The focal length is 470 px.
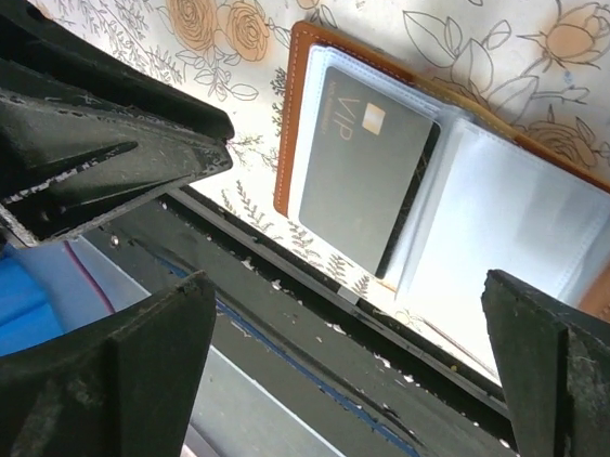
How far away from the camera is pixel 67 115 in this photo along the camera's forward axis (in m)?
0.16

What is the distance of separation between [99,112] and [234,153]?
0.11 m

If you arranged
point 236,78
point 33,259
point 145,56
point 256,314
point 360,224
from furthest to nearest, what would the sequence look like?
point 33,259, point 256,314, point 145,56, point 236,78, point 360,224

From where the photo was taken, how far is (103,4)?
0.29 meters

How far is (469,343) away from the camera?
197 millimetres

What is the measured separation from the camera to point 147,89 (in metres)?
0.19

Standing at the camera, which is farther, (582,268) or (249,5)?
(249,5)

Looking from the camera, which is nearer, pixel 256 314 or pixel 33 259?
pixel 256 314

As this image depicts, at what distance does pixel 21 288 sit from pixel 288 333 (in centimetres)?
58.5

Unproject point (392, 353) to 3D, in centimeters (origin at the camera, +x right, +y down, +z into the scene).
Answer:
(5.0, 7.0, 26.1)

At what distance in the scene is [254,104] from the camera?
24.0cm

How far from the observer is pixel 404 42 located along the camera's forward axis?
0.17m

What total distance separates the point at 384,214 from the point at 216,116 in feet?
0.27

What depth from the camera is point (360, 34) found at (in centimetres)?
17.9

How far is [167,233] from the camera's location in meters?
0.37

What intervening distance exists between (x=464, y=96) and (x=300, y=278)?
16.2 cm

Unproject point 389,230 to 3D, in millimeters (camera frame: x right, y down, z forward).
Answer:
(37, 1, 199)
